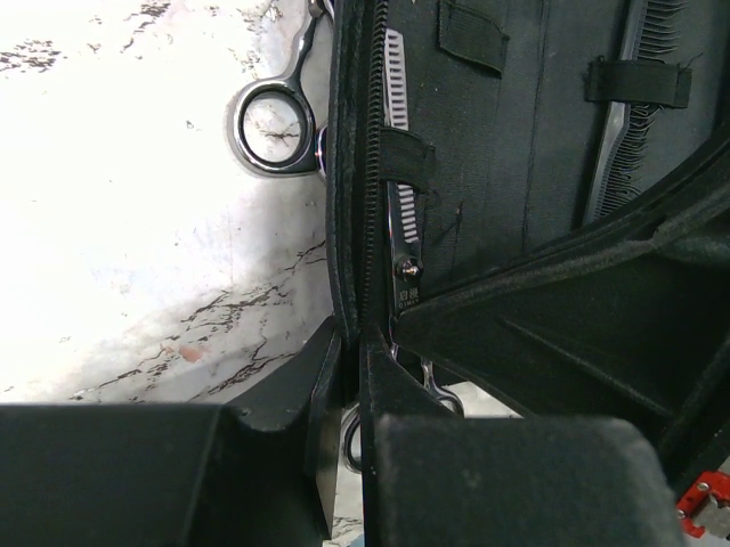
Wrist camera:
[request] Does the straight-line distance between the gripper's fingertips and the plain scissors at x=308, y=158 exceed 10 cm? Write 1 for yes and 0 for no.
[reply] 0
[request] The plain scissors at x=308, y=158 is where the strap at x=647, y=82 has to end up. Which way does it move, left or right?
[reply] left
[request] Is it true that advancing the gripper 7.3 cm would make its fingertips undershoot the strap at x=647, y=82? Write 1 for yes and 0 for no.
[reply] 1
